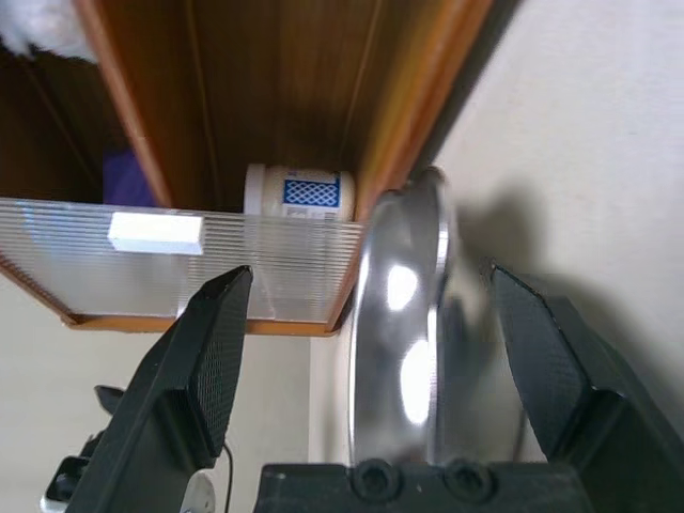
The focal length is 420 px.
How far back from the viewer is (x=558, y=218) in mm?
139

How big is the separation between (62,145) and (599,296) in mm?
558

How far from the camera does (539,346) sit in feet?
0.282

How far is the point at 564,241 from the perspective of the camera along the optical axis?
134mm

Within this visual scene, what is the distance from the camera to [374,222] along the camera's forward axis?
215 mm

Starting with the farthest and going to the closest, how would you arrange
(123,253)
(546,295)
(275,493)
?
(123,253)
(546,295)
(275,493)

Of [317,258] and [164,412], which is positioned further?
[317,258]

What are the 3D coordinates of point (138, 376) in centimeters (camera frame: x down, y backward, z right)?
(2.0, -7.0, -3.3)

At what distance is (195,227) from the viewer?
1.004 ft

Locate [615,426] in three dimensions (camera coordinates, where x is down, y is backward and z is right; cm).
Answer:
(2.8, -6.8, 4.6)

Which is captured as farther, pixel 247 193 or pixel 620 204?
pixel 247 193

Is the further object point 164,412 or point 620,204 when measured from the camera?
point 620,204

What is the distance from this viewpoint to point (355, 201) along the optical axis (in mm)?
410

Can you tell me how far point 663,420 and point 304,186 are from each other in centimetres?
36.4

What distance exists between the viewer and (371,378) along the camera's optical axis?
21.8 cm

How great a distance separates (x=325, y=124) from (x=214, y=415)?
1.500ft

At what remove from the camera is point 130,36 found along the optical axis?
0.221 m

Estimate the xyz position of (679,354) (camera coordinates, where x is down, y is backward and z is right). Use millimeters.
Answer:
(22, -94, 77)

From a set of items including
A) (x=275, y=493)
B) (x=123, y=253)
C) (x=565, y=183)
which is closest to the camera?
(x=275, y=493)

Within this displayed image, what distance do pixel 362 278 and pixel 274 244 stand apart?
0.148 meters

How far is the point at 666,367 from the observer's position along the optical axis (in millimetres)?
96

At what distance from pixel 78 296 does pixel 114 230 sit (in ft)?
0.663

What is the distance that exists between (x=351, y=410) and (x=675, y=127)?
0.183m
